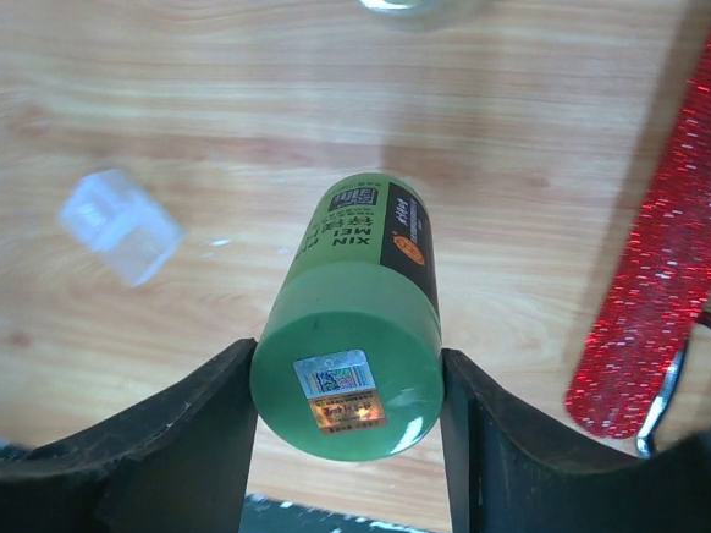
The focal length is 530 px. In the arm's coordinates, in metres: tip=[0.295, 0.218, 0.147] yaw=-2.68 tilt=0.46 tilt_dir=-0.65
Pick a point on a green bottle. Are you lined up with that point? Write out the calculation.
Green bottle: pixel (347, 372)
Where the gripper would land: (348, 353)
Error right in the picture ≈ 0.005 m
Error up in the picture ≈ 0.009 m, ignoring height (the point only appears below the landing spot because of the viewpoint)
Picture right, in the arm's axes = (cos(yaw), sin(yaw)) = (cos(-2.68), sin(-2.68)) = (-0.895, -0.445)
Picture up, in the arm's axes = (-sin(yaw), cos(yaw)) = (0.445, -0.895)
Move = error right · picture right + error up · picture up = 0.005 · (-0.895, -0.445) + 0.009 · (0.445, -0.895) = (0.000, -0.010) m
Target = tip + move = (0.295, 0.218) + (0.000, -0.010) = (0.295, 0.208) m
Length of the move = √(0.000² + (-0.010)²) = 0.010 m
Lined up (within 0.02 m)? 0.010 < 0.02, so yes
